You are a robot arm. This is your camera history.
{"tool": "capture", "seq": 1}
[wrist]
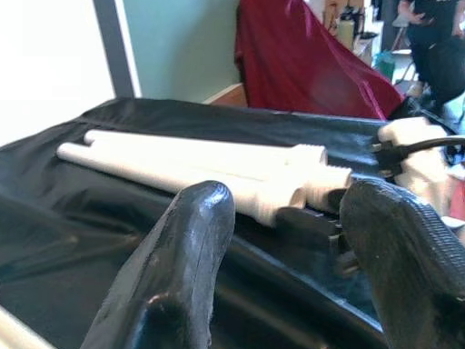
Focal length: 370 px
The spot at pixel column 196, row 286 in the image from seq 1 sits 0.065 m from the camera.
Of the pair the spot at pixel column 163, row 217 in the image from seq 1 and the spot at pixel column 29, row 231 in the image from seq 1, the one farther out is the spot at pixel column 29, row 231 in the image from seq 1.
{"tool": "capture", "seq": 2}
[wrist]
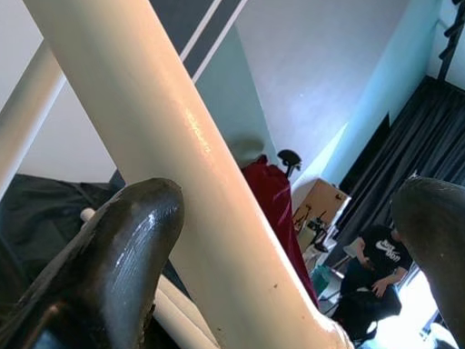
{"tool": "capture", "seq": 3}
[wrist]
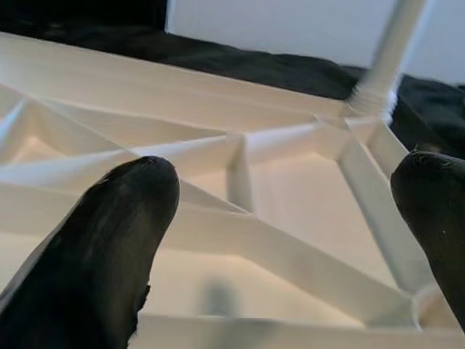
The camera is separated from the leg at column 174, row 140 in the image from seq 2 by 0.104 m.
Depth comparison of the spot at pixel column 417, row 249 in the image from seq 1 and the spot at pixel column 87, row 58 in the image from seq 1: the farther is the spot at pixel column 87, row 58 in the image from seq 1.
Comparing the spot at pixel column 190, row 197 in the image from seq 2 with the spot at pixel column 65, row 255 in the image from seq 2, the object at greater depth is the spot at pixel column 190, row 197 in the image from seq 2.
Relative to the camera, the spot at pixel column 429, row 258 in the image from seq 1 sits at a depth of 0.063 m.
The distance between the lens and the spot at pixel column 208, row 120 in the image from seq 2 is 0.113 m.
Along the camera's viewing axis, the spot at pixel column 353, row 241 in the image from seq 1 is 0.093 m out.
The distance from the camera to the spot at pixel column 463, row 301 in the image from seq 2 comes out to 0.073 m.
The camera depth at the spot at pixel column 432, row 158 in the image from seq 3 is 0.087 m.
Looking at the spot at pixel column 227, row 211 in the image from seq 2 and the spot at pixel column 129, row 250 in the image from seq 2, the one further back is the spot at pixel column 227, row 211 in the image from seq 2.
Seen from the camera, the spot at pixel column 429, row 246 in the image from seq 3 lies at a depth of 0.086 m.
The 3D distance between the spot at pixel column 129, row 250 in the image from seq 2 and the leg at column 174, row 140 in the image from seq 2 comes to 0.042 m.
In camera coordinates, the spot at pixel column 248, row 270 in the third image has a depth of 0.224 m.
